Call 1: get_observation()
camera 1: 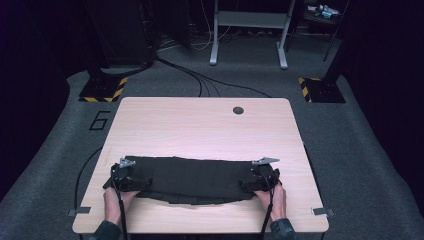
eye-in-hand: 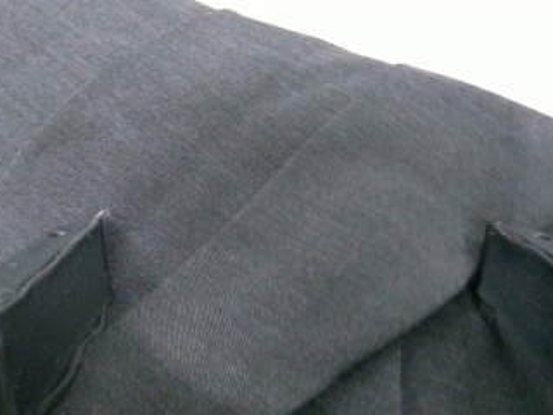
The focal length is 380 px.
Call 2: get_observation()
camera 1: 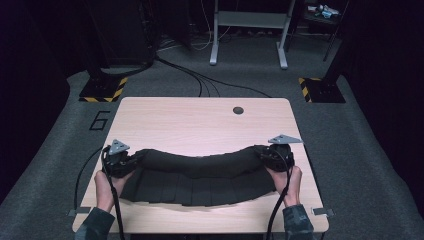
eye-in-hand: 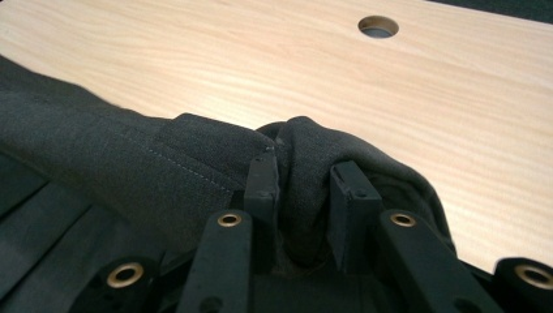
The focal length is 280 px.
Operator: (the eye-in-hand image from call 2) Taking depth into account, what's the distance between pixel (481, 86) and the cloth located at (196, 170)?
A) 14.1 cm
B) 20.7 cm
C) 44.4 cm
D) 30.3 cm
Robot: D
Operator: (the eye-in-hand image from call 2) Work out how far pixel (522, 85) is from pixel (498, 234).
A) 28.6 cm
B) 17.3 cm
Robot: B
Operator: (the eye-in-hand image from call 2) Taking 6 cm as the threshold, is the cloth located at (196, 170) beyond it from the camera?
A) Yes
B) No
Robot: A
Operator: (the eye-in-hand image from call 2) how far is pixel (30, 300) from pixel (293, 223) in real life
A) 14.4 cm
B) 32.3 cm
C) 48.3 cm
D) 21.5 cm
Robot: D
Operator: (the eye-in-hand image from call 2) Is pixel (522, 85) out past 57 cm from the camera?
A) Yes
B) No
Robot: B
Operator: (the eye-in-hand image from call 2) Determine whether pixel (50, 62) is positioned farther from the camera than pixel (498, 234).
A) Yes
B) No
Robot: A
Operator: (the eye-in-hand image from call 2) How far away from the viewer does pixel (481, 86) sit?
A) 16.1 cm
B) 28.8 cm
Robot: B
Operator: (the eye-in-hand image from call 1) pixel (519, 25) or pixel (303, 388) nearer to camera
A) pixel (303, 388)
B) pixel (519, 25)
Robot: A
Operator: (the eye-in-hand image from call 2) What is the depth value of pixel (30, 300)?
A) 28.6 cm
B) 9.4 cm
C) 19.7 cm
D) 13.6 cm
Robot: C
